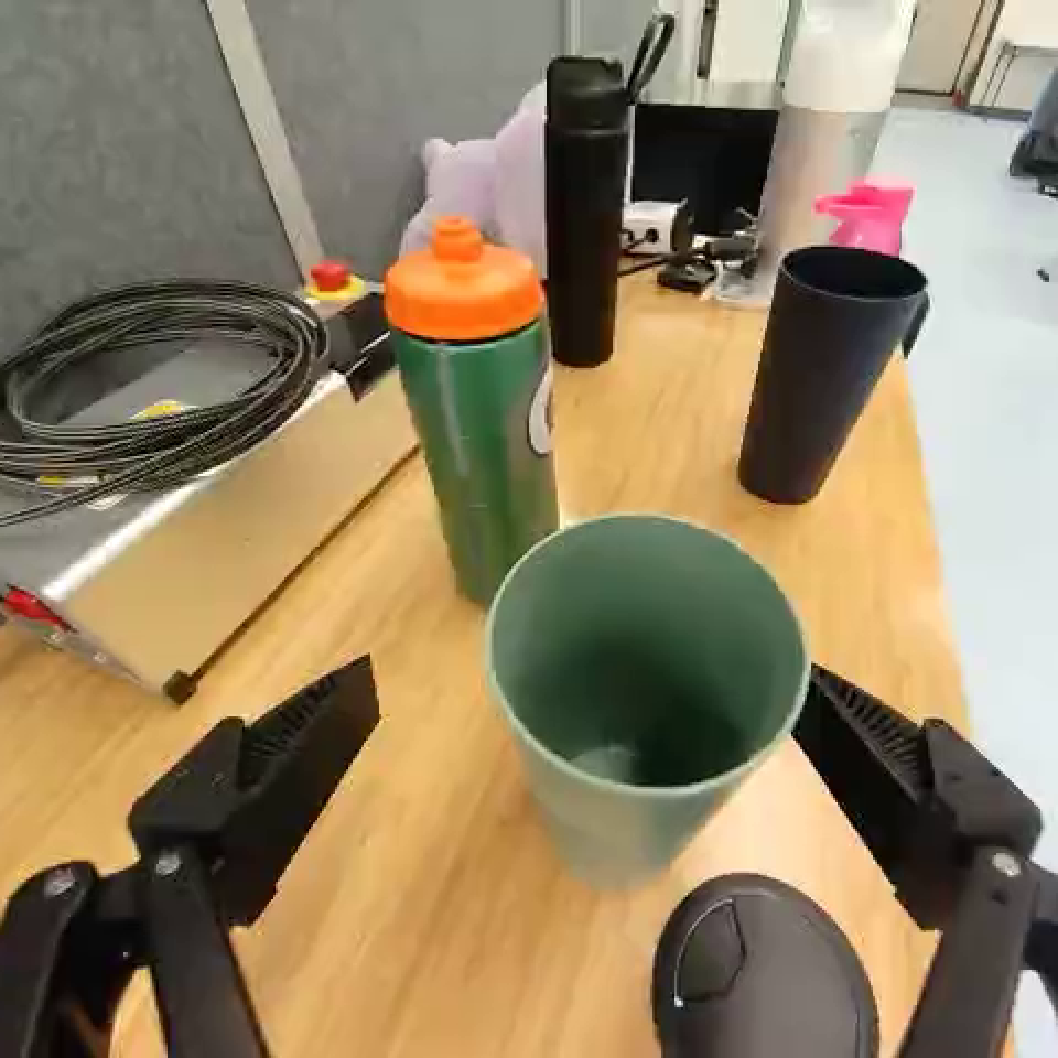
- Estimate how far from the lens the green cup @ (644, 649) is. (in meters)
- Around 0.22m.
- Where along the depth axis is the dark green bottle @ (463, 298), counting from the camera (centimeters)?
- Around 21cm.
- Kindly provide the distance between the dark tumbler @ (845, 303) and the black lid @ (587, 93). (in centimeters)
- Around 27cm.
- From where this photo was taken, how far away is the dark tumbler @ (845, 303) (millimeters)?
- Around 294mm.
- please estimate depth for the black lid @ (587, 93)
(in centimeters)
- Around 39cm.
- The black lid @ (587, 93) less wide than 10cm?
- Yes.
